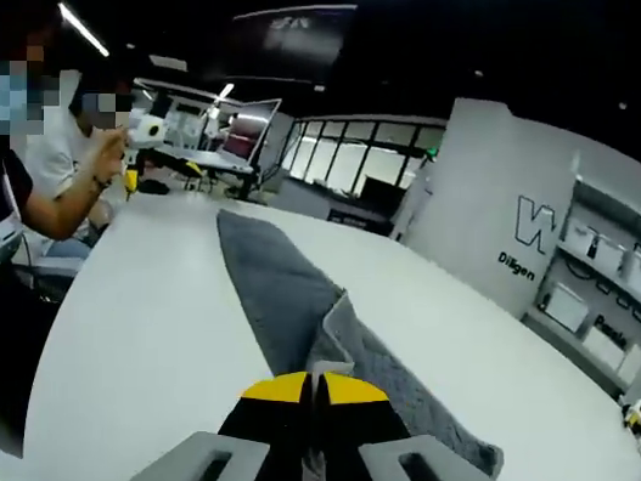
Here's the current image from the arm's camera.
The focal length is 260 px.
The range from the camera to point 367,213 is 2796 millimetres.
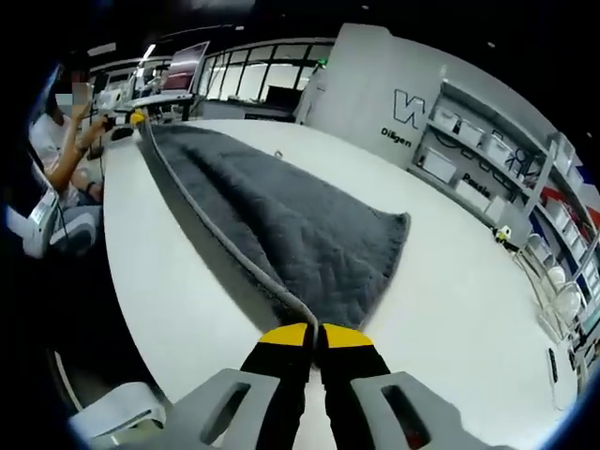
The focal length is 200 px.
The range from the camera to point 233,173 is 264 millimetres.
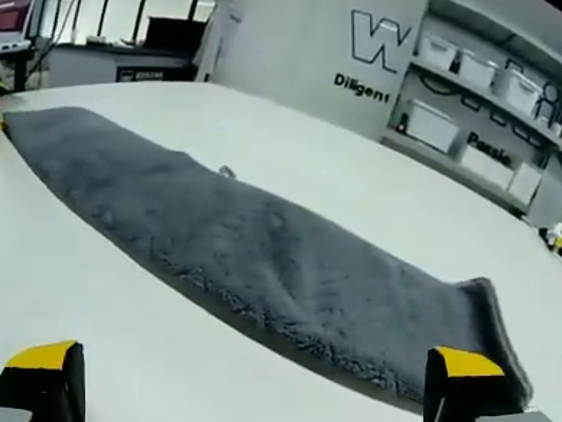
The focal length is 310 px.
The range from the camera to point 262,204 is 321 millimetres.
